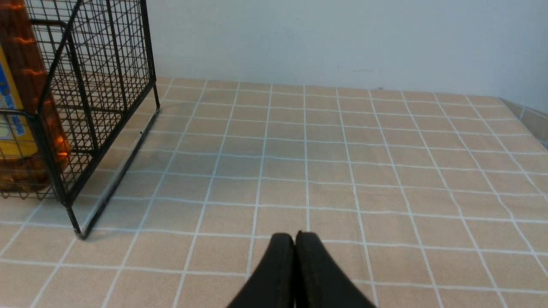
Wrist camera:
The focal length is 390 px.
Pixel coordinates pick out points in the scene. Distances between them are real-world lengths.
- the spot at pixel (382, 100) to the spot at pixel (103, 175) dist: 15 in
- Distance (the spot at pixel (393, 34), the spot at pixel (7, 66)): 18 in
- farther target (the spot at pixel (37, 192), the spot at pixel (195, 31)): the spot at pixel (195, 31)
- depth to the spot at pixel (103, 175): 15 in
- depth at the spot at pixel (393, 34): 22 in
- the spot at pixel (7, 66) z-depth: 12 in
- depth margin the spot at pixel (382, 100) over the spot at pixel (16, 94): 10 in
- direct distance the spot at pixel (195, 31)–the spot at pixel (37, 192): 12 in
